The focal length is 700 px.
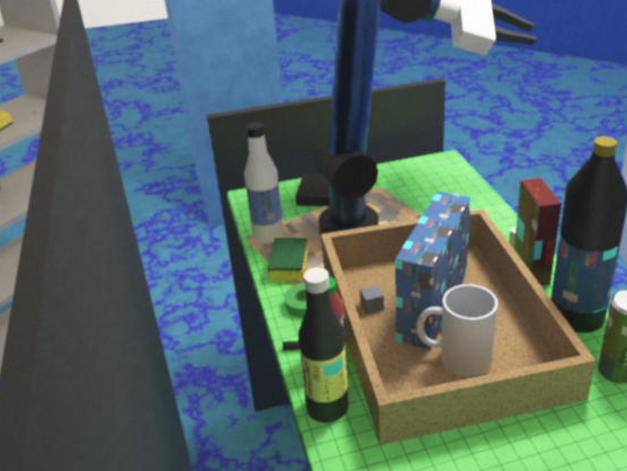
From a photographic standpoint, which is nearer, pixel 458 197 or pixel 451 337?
pixel 451 337

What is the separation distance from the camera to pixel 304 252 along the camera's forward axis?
1.259 m

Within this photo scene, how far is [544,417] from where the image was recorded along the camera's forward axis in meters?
0.952

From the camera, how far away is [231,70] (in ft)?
8.254

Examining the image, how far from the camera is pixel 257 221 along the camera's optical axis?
52.06 inches

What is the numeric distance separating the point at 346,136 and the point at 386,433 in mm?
516

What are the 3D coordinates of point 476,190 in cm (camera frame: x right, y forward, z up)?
(34.2, 145.2, 9.3)

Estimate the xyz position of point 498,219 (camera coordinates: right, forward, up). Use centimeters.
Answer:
(36.2, 135.9, 3.2)

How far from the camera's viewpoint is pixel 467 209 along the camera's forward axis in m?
1.125

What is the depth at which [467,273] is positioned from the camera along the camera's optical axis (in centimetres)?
121.9

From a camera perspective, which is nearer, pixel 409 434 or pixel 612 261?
pixel 409 434

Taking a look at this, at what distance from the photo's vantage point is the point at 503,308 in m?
1.136

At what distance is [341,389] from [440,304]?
22.1cm

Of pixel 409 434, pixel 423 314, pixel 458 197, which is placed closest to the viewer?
pixel 409 434

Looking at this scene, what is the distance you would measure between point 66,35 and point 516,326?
2.654 feet

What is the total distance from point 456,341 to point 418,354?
9.0 centimetres

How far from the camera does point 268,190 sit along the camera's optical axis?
1.285 meters
